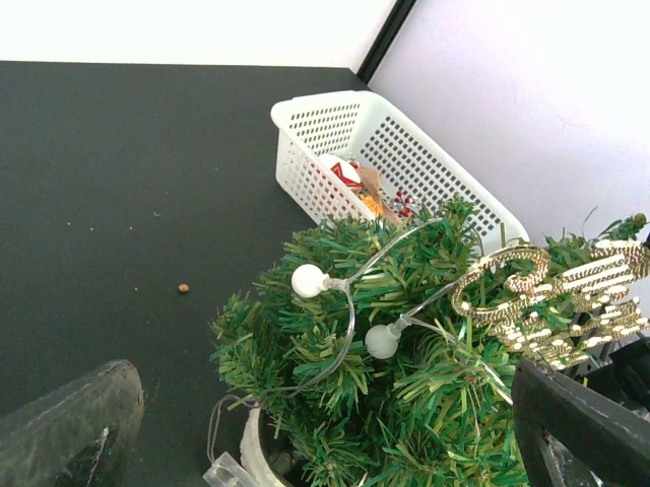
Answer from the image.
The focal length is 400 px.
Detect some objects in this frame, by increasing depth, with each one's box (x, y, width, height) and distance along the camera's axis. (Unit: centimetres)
1. green artificial christmas tree: [211, 199, 382, 288]; 15.2 cm
2. white pot: [240, 408, 50, 79]; 28.7 cm
3. red berry decoration: [394, 190, 21, 27]; 64.6 cm
4. white plastic basket: [271, 91, 257, 161]; 67.1 cm

